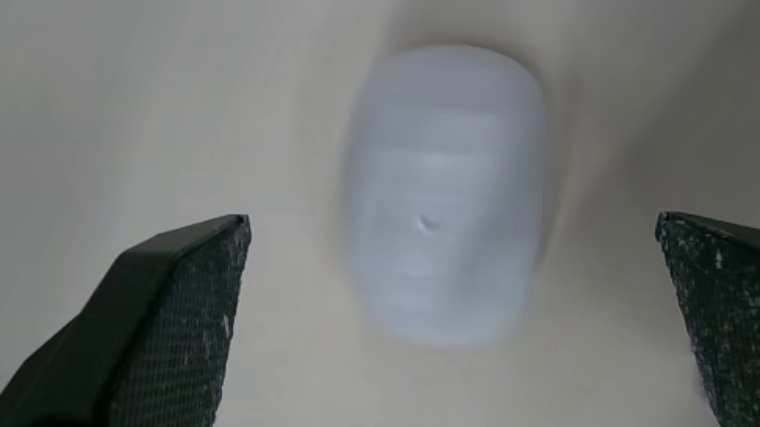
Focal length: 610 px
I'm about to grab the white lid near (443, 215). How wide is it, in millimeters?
41 millimeters

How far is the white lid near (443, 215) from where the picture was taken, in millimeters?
118 millimeters

